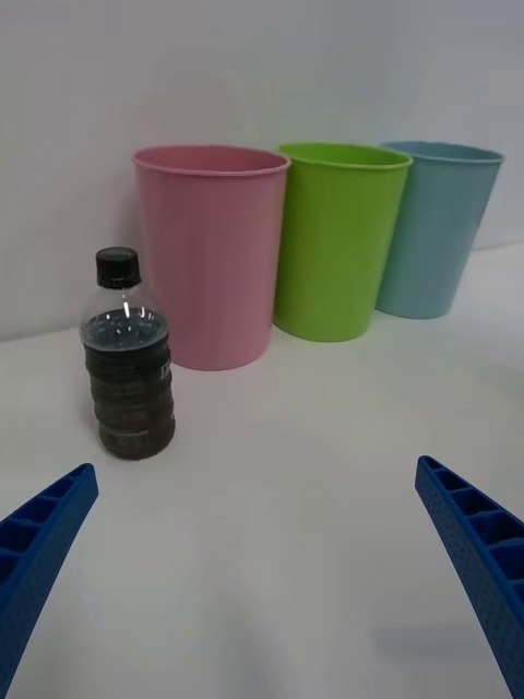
**What's the additional depth of the surface at (452, 22) compared with the surface at (157, 332) in m? Reply in plain English.**
Approximately 0.258 m.

**Estimate, in the real 3D scene, the distance from the surface at (490, 477) to the surface at (204, 466). Use m. Reply in plain English.**
~0.246 m

**Which has the larger distance to the camera, the surface at (167, 523) or the surface at (231, 49)? Reply in plain English.**
The surface at (231, 49) sits farther back.

**How far from the camera would you say the surface at (204, 466) is in m? Reply in plain English.**
Close to 0.372 m.

**What's the depth to the surface at (355, 483) in m? Reply in plain English.**
Estimated at 0.358 m.

**Give the depth of the surface at (490, 477) relative to the camera. Use m. Reply in plain English.**
Somewhere near 0.366 m.

**dist the surface at (157, 332) to the surface at (167, 523) in m? Reply in plain English.**
Around 0.145 m, point to point.

